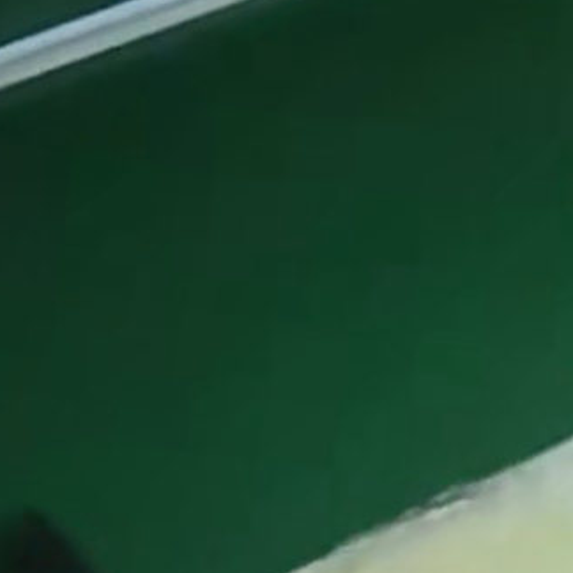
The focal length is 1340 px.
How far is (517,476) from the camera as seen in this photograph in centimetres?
58.6

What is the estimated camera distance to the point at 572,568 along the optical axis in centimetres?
54.9

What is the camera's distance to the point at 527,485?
0.581 meters

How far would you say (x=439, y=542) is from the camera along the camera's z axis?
0.573 meters

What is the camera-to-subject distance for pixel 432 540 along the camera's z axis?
0.575 meters
